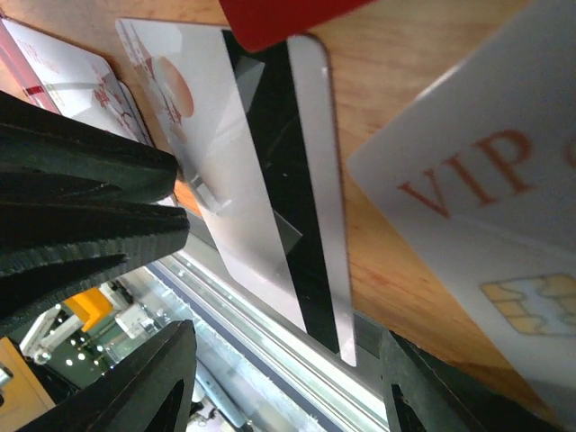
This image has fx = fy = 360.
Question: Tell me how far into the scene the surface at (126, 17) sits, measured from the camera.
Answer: 2.6 in

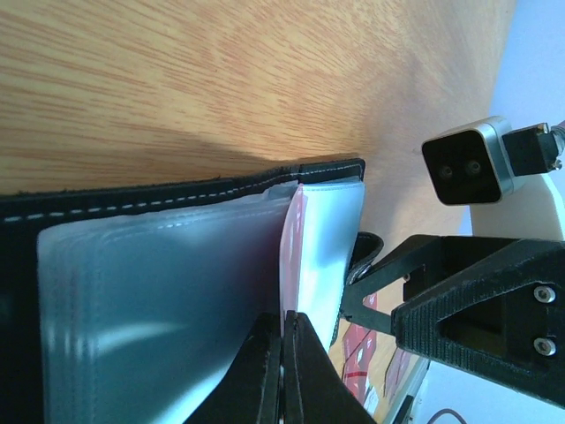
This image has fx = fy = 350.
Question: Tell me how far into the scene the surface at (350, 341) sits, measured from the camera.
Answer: 9.0 in

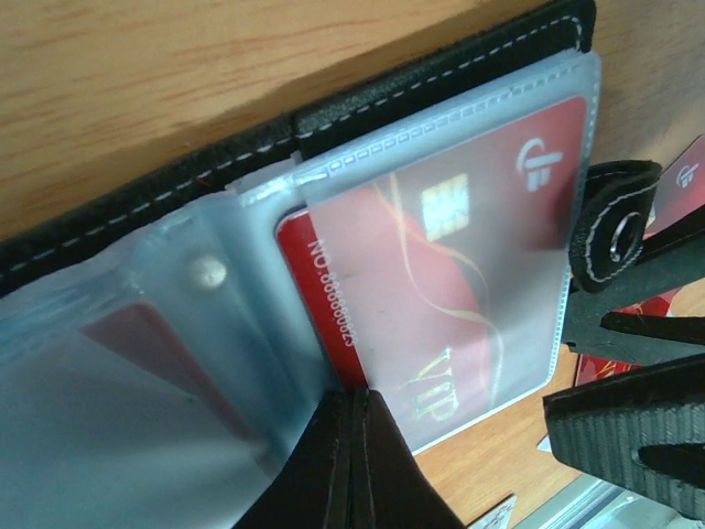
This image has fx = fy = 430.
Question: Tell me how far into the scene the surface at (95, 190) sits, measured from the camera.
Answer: 2.1 in

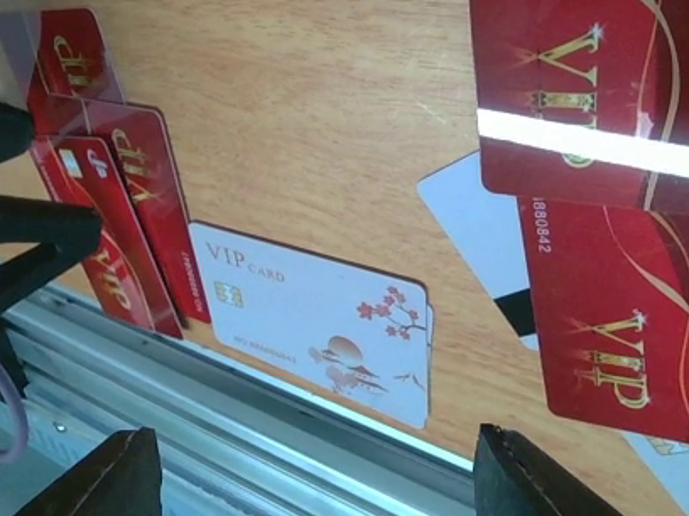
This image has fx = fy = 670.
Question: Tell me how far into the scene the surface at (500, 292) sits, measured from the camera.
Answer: 6.7 in

